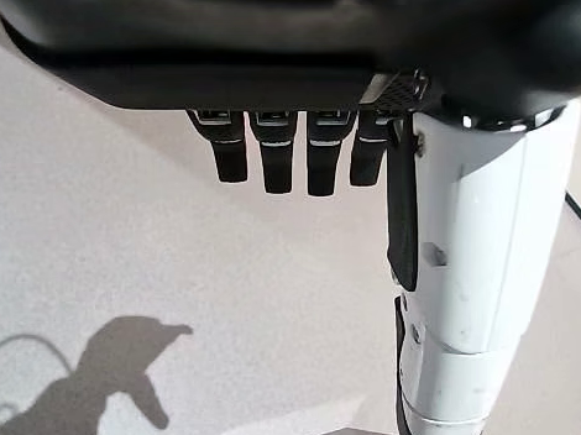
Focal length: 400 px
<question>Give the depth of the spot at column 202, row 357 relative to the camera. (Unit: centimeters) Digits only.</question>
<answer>64.6</answer>
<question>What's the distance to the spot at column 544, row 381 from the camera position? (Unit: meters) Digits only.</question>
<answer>0.969</answer>
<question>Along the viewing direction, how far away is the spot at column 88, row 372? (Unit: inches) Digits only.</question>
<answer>22.5</answer>
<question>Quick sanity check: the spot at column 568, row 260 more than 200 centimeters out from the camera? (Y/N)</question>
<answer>N</answer>
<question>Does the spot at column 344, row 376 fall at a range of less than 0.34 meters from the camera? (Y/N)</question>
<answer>N</answer>
